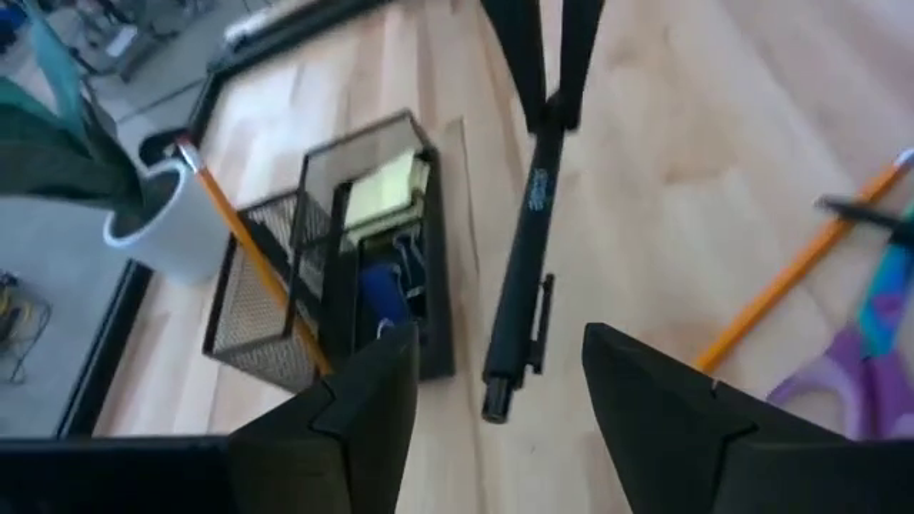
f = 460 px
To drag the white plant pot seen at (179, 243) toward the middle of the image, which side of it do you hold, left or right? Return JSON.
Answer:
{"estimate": "right"}
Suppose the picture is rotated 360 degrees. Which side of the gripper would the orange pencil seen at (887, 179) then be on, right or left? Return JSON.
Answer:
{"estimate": "right"}
